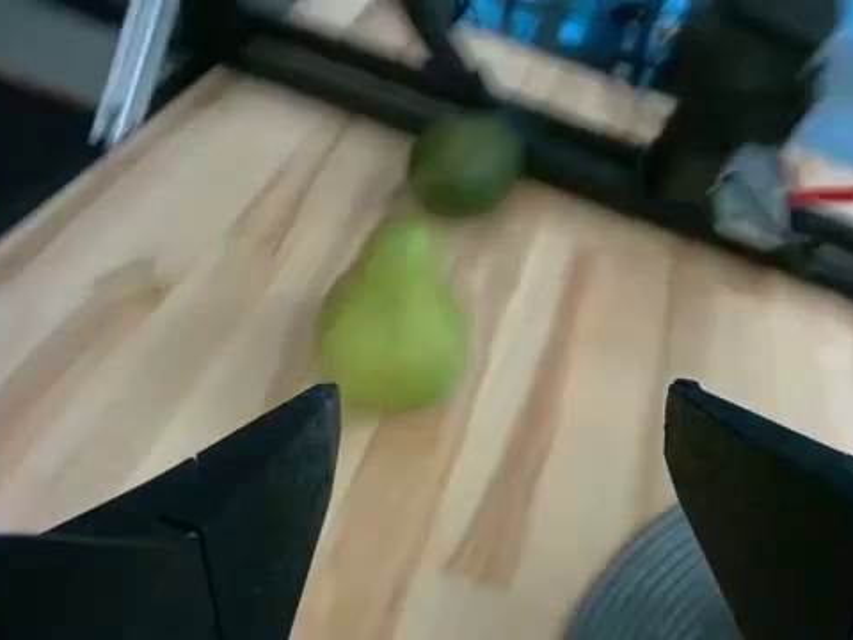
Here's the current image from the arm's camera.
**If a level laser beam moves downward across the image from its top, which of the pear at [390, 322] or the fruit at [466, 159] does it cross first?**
the fruit

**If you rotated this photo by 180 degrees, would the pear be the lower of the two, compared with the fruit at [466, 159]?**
no

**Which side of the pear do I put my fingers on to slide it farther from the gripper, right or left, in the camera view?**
right

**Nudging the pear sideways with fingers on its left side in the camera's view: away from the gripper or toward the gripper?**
toward the gripper

